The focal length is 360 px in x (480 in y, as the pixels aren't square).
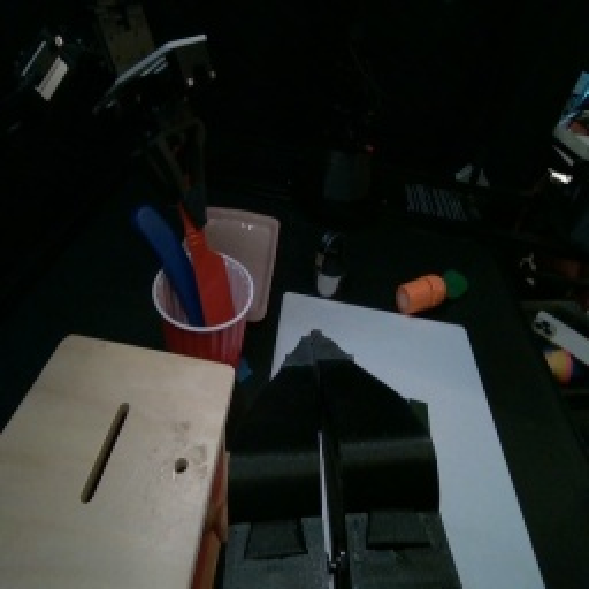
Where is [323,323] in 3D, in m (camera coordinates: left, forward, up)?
(-0.040, 0.500, -0.024)

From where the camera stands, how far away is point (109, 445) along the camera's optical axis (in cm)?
24.7

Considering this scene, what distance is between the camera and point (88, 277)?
0.516m

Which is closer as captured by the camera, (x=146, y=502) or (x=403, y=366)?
(x=146, y=502)

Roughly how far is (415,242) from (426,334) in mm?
206

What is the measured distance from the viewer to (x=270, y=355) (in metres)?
0.459

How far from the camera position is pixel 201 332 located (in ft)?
1.061

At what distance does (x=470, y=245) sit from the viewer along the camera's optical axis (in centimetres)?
68.9

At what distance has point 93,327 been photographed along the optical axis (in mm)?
456

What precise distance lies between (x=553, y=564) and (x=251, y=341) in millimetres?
365

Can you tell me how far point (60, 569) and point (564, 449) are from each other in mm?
515

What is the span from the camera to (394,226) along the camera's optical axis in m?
0.697

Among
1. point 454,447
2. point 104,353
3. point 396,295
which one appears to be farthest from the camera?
point 396,295

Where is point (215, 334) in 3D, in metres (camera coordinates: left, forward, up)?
(0.074, 0.328, -0.023)

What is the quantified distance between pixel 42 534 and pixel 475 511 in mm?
372

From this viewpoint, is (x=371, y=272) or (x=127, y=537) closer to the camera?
(x=127, y=537)

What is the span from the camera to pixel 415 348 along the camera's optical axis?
493 millimetres

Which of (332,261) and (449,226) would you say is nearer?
(332,261)

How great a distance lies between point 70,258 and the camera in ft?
1.762

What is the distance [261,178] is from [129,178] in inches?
10.24

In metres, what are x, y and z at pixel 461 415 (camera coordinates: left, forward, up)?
(-0.205, 0.434, -0.106)

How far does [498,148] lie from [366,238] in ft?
1.610

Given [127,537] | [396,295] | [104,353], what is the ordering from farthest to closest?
[396,295]
[104,353]
[127,537]
